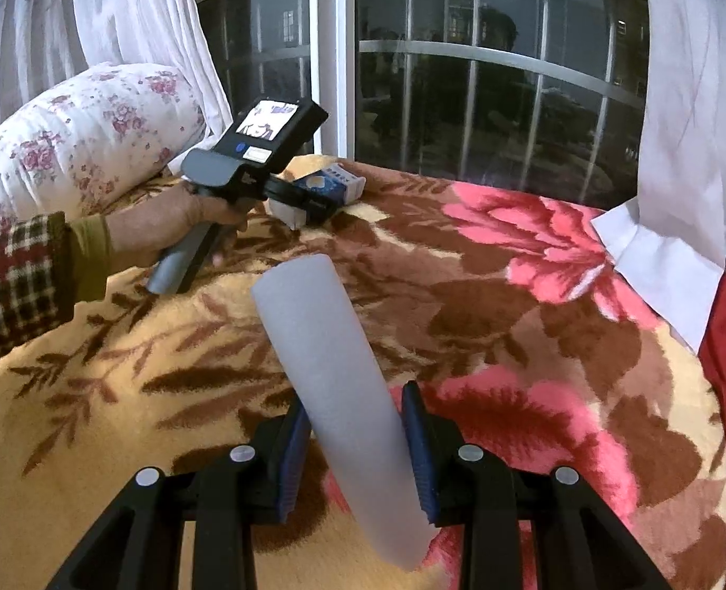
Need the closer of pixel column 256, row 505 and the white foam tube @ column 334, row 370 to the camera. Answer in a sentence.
Of pixel column 256, row 505 and the white foam tube @ column 334, row 370, the shallower in depth is pixel column 256, row 505.
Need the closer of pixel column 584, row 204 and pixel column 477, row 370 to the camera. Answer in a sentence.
Of pixel column 584, row 204 and pixel column 477, row 370, the shallower in depth is pixel column 477, row 370.
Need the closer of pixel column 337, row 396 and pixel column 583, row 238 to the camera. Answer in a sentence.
Of pixel column 337, row 396 and pixel column 583, row 238, the shallower in depth is pixel column 337, row 396.
